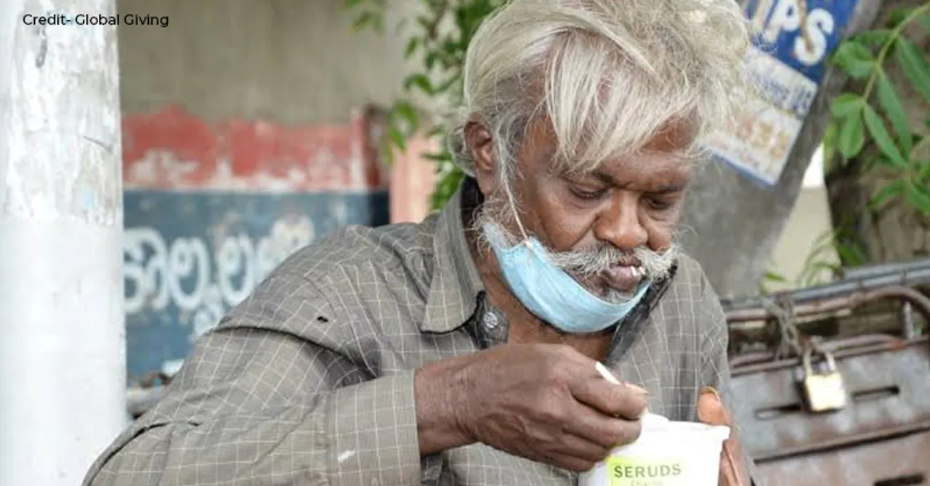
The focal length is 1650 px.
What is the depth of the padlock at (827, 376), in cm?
301.8
